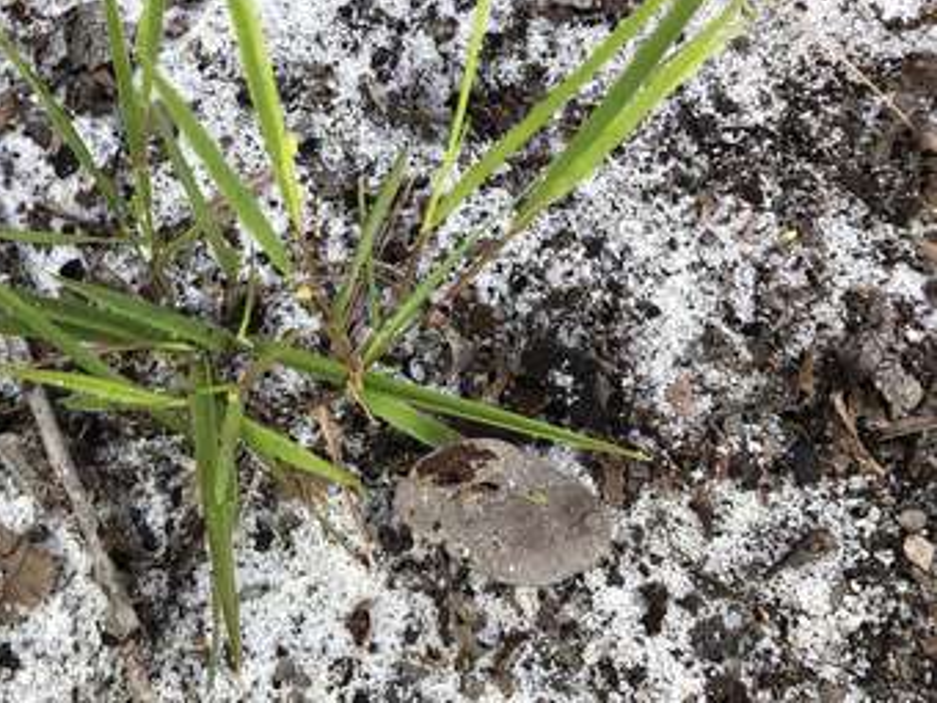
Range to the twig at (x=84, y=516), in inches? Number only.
15.3
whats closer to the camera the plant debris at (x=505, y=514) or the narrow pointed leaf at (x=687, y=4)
narrow pointed leaf
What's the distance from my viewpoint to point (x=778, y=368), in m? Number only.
0.404
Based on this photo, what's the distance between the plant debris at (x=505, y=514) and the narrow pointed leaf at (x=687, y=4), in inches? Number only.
5.4
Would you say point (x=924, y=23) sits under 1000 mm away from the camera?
yes
